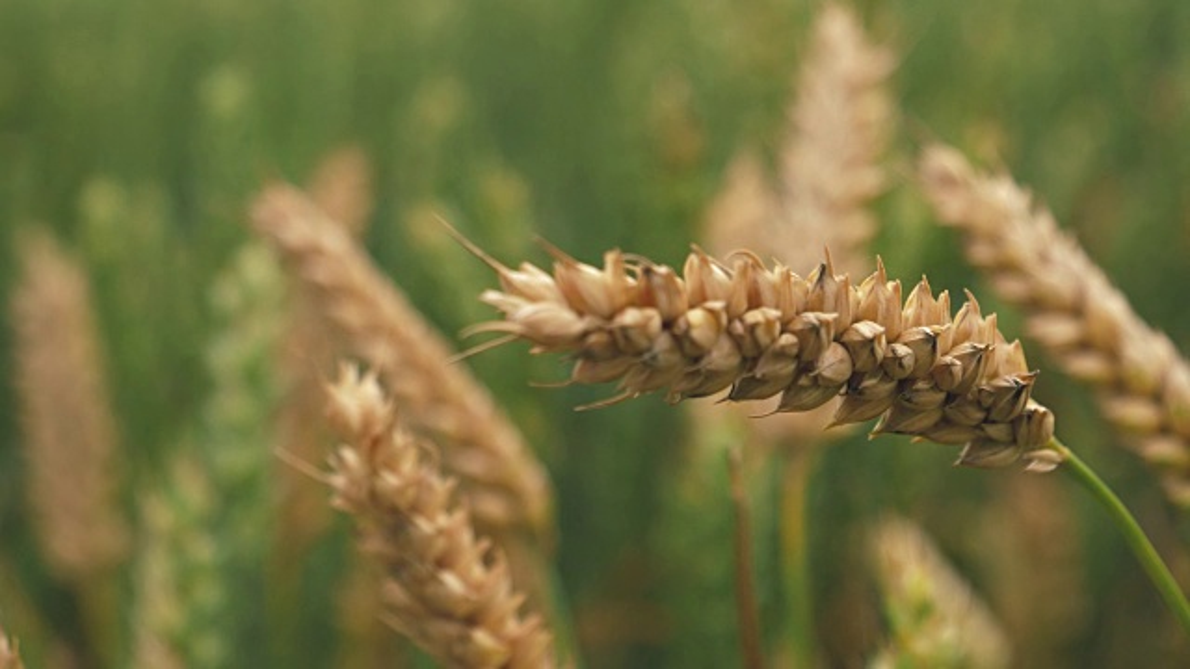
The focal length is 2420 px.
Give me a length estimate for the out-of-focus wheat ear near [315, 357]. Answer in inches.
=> 3.9 inches
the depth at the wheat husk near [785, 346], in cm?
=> 28.4 centimetres
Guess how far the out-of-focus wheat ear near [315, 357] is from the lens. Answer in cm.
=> 55.2 centimetres
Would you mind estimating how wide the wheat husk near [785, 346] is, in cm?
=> 1.5 centimetres
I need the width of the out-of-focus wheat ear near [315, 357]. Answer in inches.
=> 0.5 inches
